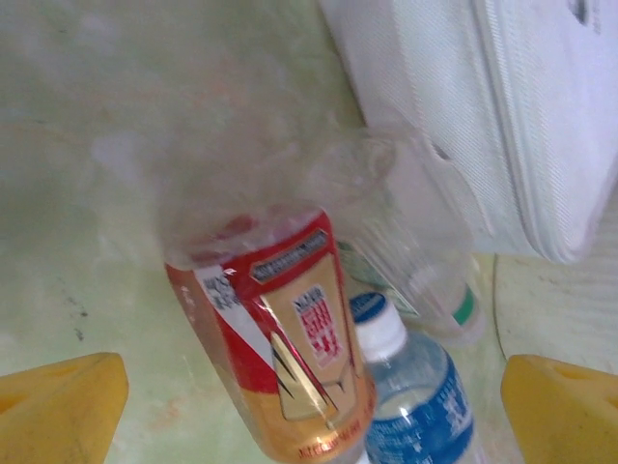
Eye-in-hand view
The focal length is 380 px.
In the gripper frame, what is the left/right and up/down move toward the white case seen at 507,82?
The gripper should go 8.3 centimeters right and 4.9 centimeters up.
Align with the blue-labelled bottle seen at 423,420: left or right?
Looks like right.
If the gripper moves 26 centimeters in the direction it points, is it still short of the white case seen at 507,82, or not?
No
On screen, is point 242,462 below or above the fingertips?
Point 242,462 appears below the fingertips in the image.
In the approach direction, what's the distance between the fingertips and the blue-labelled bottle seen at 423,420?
That'd be 4.3 centimeters.
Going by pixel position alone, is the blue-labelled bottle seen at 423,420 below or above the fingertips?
In the picture, the blue-labelled bottle seen at 423,420 is below the fingertips.
